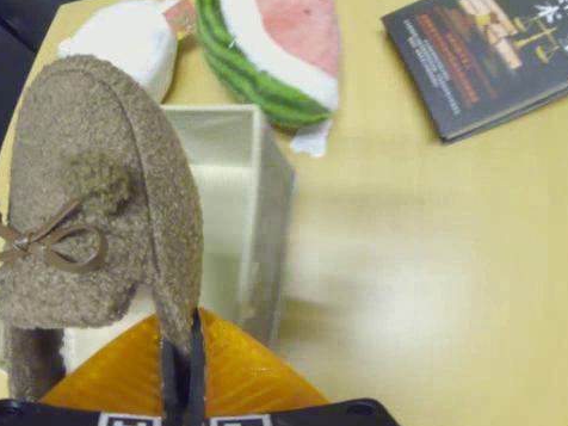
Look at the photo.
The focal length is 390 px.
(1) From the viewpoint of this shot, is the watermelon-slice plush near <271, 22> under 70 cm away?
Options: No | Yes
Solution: Yes
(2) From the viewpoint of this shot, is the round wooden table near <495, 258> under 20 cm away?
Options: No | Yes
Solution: No
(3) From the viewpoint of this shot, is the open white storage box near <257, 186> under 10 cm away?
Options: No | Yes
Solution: No
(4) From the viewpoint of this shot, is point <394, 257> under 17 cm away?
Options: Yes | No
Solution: No
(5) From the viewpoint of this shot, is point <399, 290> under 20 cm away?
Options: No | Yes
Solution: No
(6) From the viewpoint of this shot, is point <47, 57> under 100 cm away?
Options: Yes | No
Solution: Yes
